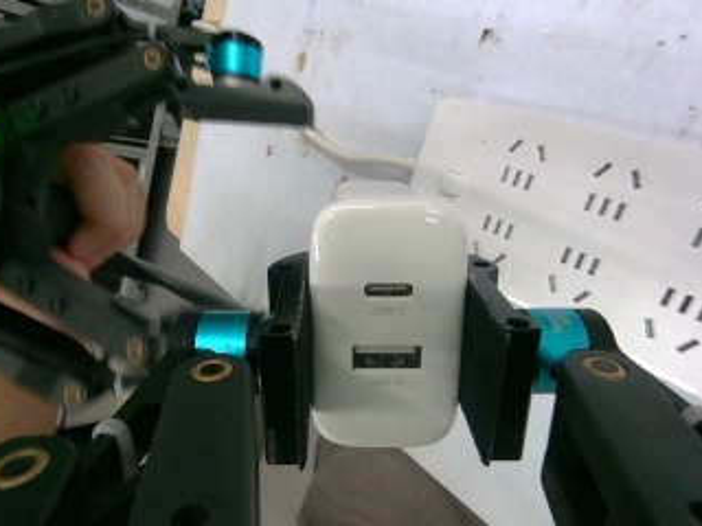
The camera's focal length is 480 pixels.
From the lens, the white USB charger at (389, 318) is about 9.7 cm away.
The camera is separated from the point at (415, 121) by 30.9 cm.
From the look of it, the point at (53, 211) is 17.7 cm from the camera.
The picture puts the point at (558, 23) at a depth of 24.8 cm.
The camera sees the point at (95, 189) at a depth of 18.1 cm.
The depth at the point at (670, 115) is 21.6 cm.
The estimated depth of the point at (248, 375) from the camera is 7.0 cm.
